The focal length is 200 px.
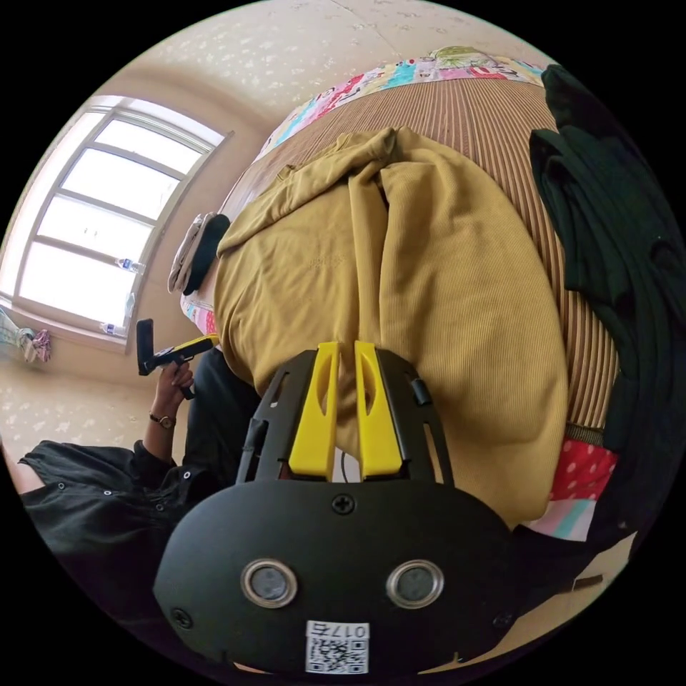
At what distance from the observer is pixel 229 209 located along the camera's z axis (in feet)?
2.297

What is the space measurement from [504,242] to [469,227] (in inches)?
1.39

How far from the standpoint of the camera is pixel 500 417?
0.113m

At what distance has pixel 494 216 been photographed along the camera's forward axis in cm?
13.1

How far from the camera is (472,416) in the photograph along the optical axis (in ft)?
0.416

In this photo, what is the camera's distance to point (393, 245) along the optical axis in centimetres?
16.3

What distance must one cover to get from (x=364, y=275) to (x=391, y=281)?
3.0 centimetres

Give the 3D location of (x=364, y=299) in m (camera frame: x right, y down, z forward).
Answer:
(0.017, -0.047, 0.179)

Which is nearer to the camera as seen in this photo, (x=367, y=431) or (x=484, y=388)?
(x=367, y=431)

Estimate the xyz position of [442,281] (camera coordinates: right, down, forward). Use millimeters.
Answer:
(82, -59, 151)

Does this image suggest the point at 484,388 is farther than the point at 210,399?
No

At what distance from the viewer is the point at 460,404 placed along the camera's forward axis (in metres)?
0.132

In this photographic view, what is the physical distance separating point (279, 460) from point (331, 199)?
0.315 m

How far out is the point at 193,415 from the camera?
0.372m

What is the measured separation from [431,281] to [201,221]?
32.19 inches

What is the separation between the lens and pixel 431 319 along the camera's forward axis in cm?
15.2

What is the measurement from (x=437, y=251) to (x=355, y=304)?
0.300ft

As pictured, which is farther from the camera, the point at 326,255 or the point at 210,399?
the point at 210,399

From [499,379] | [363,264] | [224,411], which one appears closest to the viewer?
[499,379]

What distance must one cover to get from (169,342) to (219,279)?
133.1 centimetres

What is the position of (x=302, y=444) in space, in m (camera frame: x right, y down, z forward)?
(-0.015, 0.033, 0.066)

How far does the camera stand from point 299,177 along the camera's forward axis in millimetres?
300

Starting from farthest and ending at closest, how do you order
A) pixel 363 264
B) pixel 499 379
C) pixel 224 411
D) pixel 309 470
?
pixel 224 411 > pixel 363 264 > pixel 499 379 > pixel 309 470
